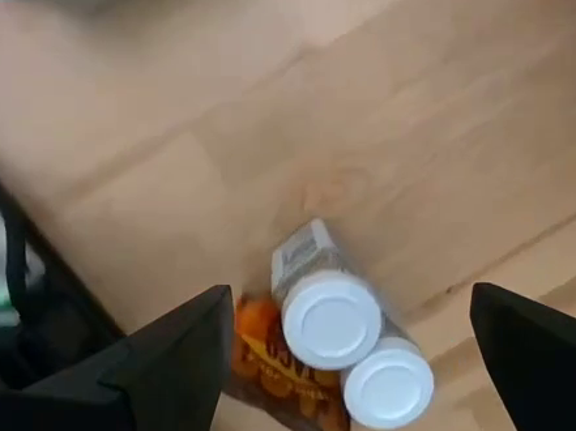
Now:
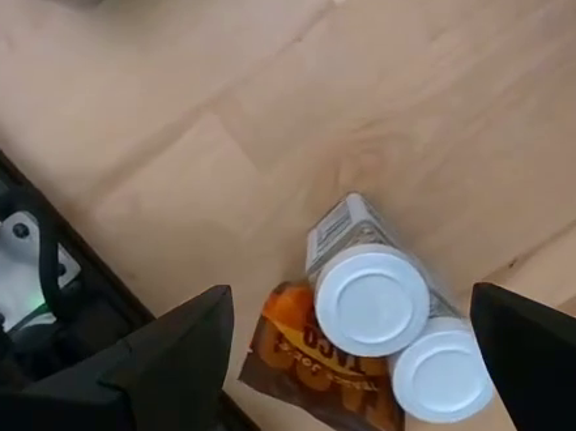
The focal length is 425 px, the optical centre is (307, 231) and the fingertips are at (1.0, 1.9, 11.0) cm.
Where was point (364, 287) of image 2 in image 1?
[327, 308]
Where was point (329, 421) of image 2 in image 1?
[289, 424]
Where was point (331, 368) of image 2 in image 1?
[290, 378]
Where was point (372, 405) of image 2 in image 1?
[324, 412]
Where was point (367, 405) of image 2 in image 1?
[320, 412]
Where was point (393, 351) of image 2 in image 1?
[347, 365]
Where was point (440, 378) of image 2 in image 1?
[385, 389]
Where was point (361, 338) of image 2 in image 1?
[320, 353]
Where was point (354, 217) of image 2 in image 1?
[319, 243]
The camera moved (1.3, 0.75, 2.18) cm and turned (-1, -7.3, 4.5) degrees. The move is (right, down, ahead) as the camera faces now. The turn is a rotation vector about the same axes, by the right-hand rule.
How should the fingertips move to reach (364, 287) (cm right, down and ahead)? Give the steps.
Match in image 1: (327, 308)
Lens distortion: small
Corrected for the turn = (327, 308) rotated by (1, 7.3, -4.5) degrees = (388, 297)
Disparity in x = 388 − 364 = 24 px
Pixels from centre = 388 − 307 = 81 px
Depth = (focal length × move right − pixels from centre × move ahead) / disparity = (425 × 1.3 − 81 × 2.18) / 24 = (552.5 − 176.58) / 24 = 375.92 / 24 = 15.7 cm
Right of the camera = (x − centre x) × depth / focal length = (364 − 307) × 15.7 / 425 = 2.1 cm
Down from the camera = (y − centre y) × depth / focal length = (287 − 231) × 15.7 / 425 = 2.1 cm
From the fingertips = (right, down, depth) − fingertips = (2.1, 2.1, 15.7) − (1.0, 1.9, 11.0) = (1.1, 0.2, 4.7) cm
Would closing now pinch that exact spot? no
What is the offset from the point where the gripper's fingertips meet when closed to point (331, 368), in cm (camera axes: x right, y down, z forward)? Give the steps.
Match in image 1: (290, 378)
Lens distortion: small
Corrected for the turn = (290, 378) rotated by (1, 7.3, -4.5) degrees = (355, 369)
Disparity in x = 355 − 331 = 24 px
Pixels from centre = 355 − 307 = 48 px
Depth = (focal length × move right − pixels from centre × move ahead) / disparity = (425 × 1.3 − 48 × 2.18) / 24 = (552.5 − 104.64) / 24 = 447.86 / 24 = 18.7 cm
Right of the camera = (x − centre x) × depth / focal length = (331 − 307) × 18.7 / 425 = 1.1 cm
Down from the camera = (y − centre y) × depth / focal length = (368 − 231) × 18.7 / 425 = 6.0 cm
From the fingertips = (right, down, depth) − fingertips = (1.1, 6.0, 18.7) − (1.0, 1.9, 11.0) = (0.1, 4.1, 7.7) cm
Would closing now pinch that exact spot? no
